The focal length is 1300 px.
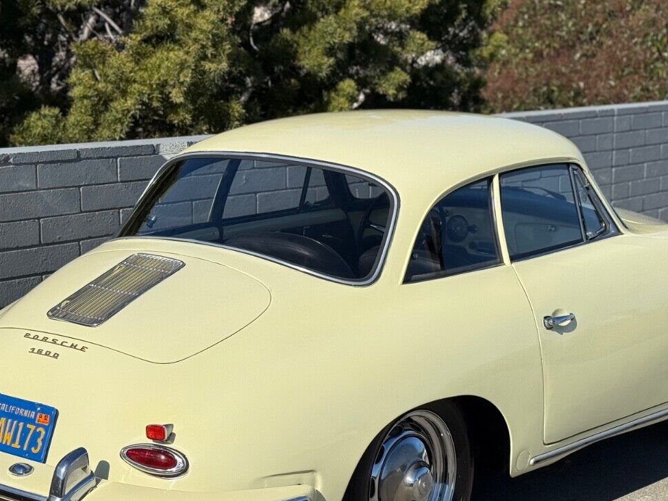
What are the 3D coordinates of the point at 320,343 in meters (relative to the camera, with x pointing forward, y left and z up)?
(4.29, 0.04, -0.31)

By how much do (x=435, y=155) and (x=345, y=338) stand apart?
103cm

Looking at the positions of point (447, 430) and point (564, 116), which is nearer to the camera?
point (447, 430)

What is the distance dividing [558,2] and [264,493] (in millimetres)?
17305

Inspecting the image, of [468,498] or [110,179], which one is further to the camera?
[110,179]

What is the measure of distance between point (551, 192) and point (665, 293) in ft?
2.12

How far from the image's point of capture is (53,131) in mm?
9160

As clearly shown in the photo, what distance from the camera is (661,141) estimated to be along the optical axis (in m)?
10.4

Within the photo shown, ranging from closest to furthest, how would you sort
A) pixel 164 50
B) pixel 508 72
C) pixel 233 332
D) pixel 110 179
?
pixel 233 332 < pixel 110 179 < pixel 164 50 < pixel 508 72

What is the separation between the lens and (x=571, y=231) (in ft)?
17.7

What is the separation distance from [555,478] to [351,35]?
512 cm

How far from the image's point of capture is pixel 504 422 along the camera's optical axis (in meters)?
4.78

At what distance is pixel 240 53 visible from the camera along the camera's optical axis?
377 inches

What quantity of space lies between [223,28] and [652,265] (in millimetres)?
4488

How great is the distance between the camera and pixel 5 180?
599 centimetres

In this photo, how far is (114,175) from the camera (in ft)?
21.1

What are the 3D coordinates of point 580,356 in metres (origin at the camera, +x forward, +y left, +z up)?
(5.01, -0.96, -0.41)

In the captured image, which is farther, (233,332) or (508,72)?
(508,72)

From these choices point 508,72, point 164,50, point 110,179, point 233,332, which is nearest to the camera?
point 233,332

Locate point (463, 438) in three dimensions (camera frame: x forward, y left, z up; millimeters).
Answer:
(4703, -471, -685)

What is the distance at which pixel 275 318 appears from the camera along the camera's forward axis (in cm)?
435

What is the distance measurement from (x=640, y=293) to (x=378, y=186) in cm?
128

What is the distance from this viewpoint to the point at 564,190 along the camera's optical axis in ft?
18.0
